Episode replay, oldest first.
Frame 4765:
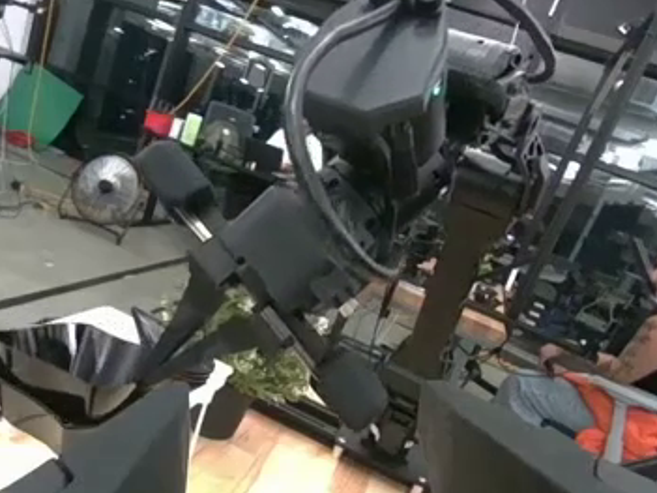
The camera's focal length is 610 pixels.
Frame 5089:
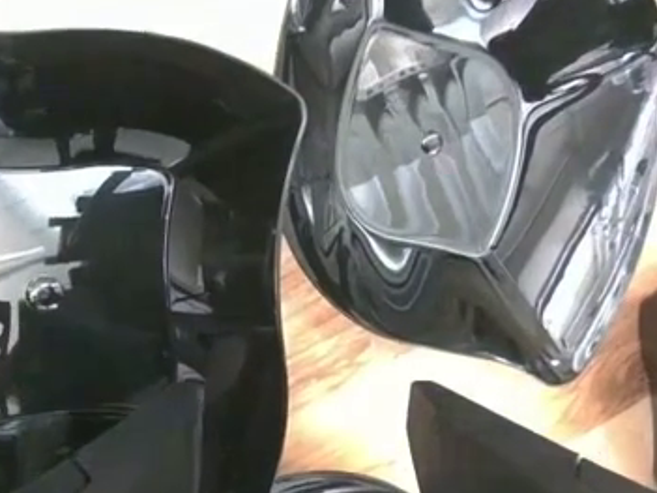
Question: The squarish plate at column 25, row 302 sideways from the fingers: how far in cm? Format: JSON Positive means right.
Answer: {"right_cm": -5.6}

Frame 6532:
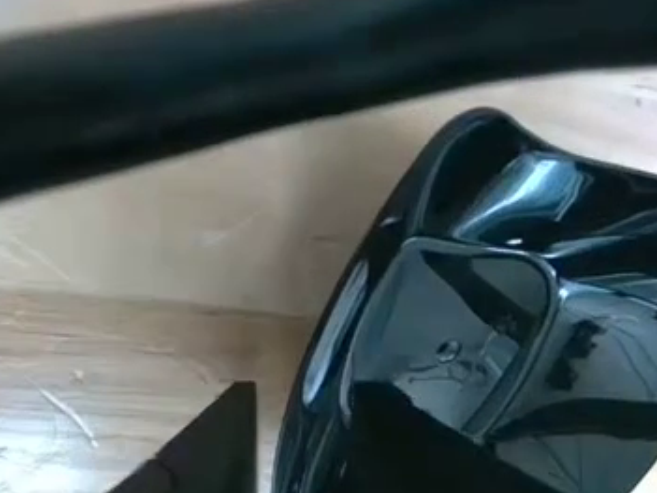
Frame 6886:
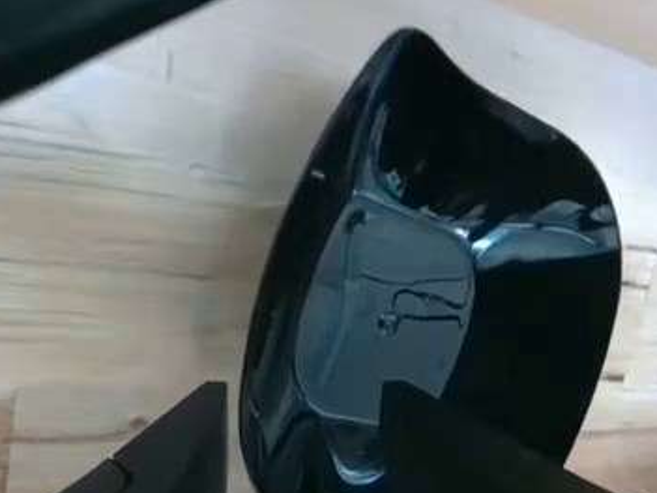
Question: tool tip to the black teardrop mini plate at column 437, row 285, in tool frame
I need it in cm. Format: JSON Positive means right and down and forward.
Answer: {"right_cm": 2.6, "down_cm": -1.9, "forward_cm": 1.7}

